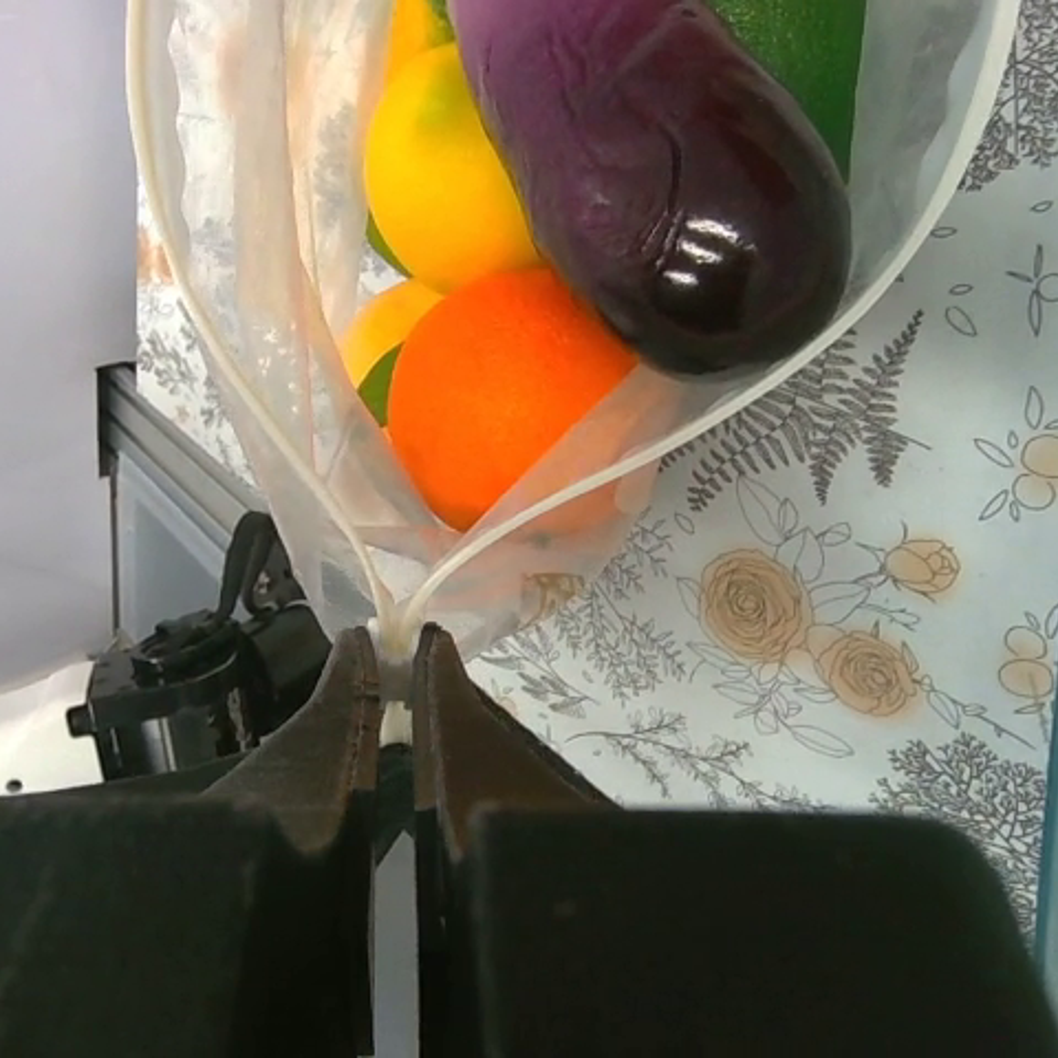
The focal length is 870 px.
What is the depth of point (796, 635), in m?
0.281
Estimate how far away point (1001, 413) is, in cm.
22.3
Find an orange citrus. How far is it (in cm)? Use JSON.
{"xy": [501, 369], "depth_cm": 18.6}
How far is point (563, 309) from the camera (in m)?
0.181
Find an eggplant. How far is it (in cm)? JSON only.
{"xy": [682, 188], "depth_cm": 13.1}
